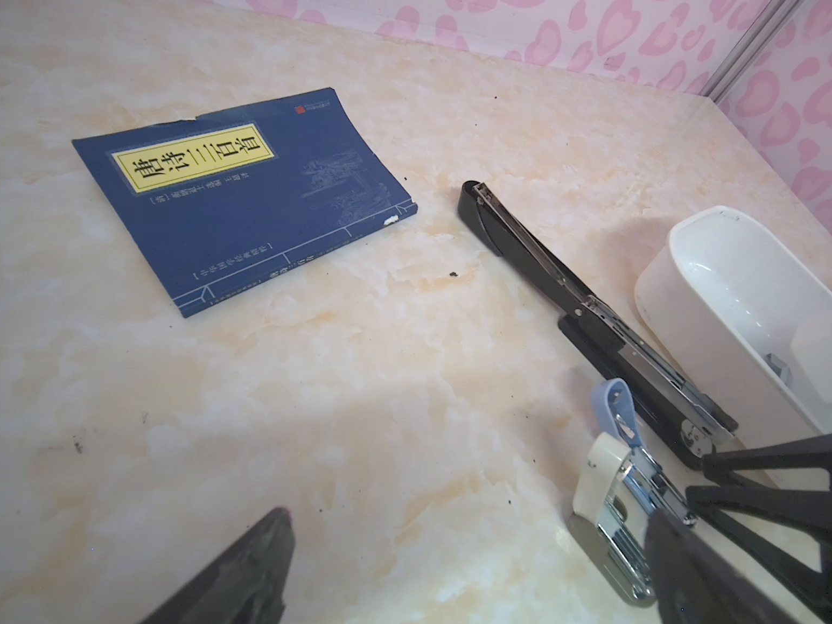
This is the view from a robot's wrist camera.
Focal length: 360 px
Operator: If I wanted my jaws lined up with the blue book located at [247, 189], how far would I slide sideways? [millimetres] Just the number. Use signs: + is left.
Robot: +153
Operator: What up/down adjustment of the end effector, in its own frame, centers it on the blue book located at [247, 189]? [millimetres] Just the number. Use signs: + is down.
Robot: -50
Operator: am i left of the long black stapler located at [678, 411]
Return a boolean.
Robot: True
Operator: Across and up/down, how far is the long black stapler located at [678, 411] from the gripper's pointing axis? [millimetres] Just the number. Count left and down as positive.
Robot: (-167, +95)
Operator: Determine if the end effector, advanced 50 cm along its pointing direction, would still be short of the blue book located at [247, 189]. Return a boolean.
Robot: False
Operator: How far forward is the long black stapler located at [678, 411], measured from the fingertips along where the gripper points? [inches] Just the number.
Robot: 6.2
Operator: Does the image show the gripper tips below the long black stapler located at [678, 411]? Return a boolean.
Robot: True
